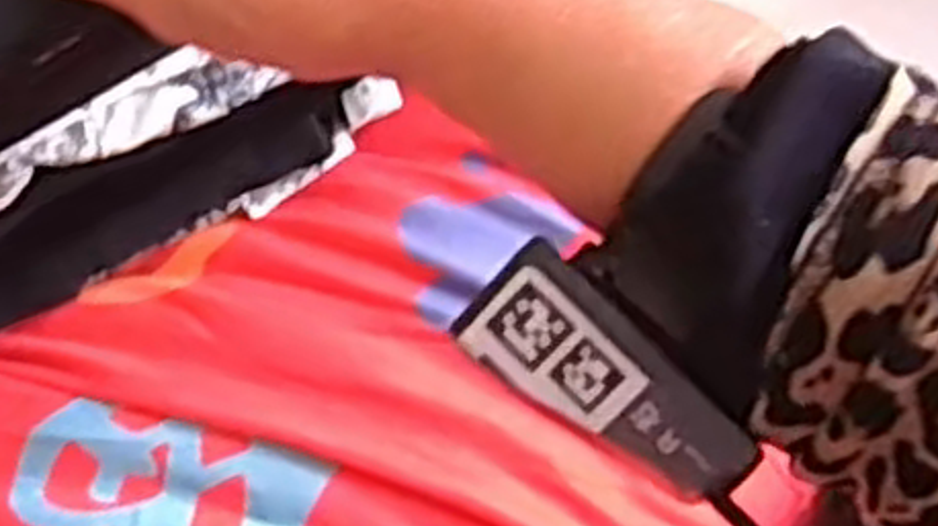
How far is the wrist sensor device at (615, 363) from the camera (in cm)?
30.8
